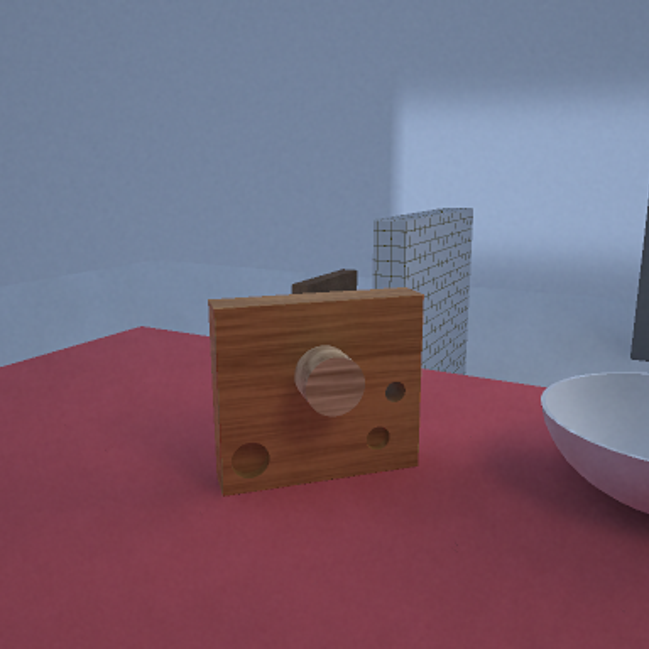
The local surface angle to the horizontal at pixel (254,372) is 90°.
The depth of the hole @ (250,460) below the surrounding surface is 1 cm.
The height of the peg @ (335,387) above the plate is 3 cm.
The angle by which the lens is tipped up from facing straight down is 76°.
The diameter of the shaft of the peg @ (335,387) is 4 cm.
